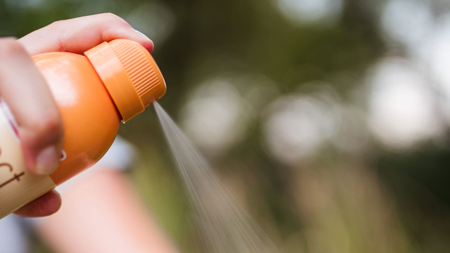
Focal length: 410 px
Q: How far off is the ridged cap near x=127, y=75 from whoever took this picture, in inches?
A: 6.9in
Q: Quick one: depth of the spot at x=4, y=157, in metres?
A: 0.154m
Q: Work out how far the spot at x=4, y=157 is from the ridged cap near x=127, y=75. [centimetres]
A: 5.8cm
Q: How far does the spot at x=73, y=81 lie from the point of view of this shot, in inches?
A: 6.4in
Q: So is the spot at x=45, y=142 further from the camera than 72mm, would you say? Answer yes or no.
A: yes
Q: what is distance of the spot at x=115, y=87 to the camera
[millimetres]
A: 172mm
